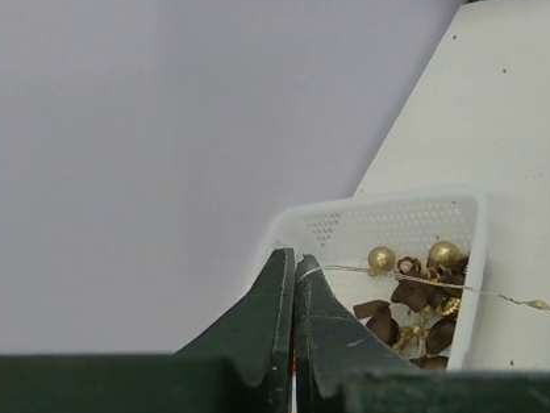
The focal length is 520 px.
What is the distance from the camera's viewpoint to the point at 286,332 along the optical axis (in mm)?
88

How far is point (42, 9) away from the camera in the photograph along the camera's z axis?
58.4 cm

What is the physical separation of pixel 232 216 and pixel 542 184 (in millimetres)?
426

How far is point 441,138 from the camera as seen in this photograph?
829 mm

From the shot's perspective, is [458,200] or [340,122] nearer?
[458,200]

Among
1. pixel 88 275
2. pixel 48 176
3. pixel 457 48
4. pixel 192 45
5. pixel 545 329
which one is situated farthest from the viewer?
pixel 457 48

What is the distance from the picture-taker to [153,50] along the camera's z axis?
26.14 inches

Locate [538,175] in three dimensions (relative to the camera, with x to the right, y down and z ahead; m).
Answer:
(0.349, -0.041, 0.665)

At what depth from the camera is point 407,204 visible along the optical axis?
0.66 m

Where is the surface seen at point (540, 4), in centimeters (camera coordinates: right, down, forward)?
(45.6, -34.8, 86.0)

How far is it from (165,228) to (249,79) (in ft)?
0.81

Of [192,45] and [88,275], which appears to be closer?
[88,275]

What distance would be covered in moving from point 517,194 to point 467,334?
261mm

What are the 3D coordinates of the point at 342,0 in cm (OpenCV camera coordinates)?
(11.2, -34.0, 84.0)

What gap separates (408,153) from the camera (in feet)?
2.81

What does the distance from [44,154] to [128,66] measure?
15.0 cm

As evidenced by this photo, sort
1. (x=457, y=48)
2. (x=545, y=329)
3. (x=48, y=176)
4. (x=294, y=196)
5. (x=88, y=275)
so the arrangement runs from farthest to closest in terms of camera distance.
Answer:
(x=457, y=48), (x=294, y=196), (x=88, y=275), (x=48, y=176), (x=545, y=329)

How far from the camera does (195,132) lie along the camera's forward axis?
0.71 m

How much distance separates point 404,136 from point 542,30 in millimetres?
276

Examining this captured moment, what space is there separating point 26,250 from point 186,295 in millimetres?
220

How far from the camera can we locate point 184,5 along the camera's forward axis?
0.68 metres

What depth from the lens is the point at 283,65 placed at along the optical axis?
0.79 meters

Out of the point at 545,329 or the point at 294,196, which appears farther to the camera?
the point at 294,196
